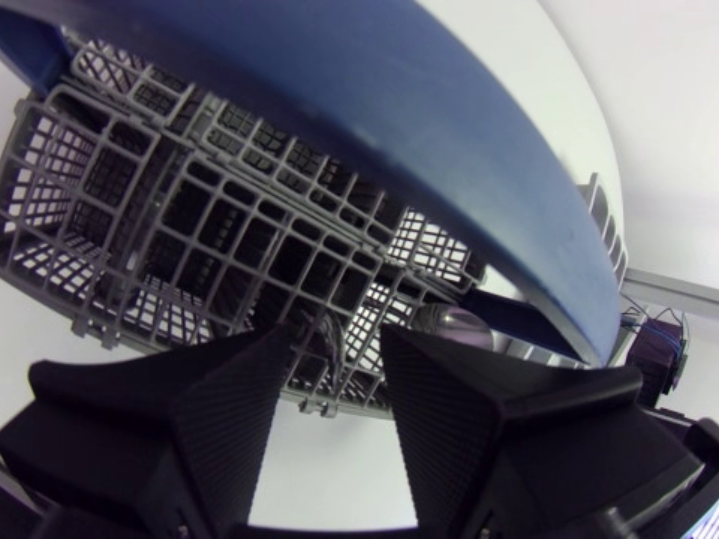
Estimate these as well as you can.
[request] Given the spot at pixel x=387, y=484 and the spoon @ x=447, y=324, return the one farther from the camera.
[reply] The spot at pixel x=387, y=484
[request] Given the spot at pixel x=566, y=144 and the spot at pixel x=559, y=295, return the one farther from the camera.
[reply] The spot at pixel x=566, y=144
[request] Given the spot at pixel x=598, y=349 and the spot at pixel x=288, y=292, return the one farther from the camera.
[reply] The spot at pixel x=288, y=292
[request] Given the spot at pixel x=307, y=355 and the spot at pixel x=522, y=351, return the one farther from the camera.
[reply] The spot at pixel x=522, y=351
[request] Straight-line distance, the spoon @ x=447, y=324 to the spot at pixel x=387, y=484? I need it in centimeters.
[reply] 33.8 cm
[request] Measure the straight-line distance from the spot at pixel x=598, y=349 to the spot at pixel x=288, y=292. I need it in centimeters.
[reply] 10.9 cm
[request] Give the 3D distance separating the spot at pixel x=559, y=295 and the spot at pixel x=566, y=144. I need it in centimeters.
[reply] 52.4 cm
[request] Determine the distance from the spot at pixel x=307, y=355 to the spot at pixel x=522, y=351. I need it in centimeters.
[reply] 34.7 cm
